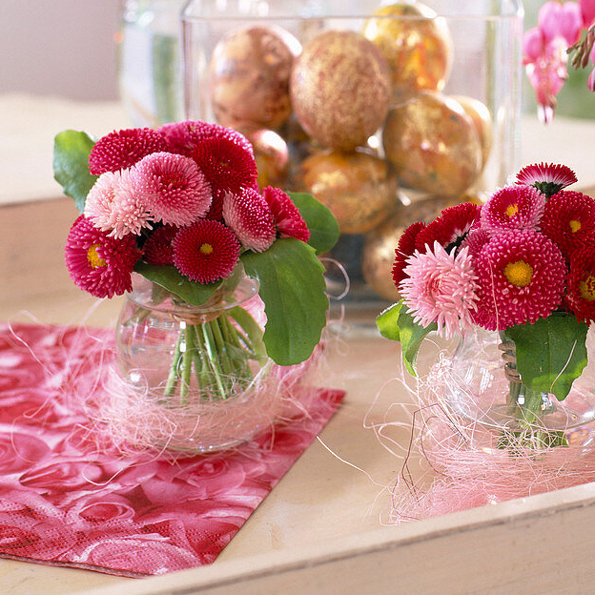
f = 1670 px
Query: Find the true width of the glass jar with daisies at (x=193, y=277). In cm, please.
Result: 10.3 cm.
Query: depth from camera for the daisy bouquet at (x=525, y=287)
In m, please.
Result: 0.615 m.
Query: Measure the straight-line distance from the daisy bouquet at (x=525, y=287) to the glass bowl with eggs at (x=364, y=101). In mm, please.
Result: 215 mm.
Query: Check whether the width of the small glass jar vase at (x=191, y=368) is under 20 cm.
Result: Yes.
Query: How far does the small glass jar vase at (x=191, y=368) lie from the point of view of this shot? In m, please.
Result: 0.702 m.
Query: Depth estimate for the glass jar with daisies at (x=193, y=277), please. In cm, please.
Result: 65.6 cm.
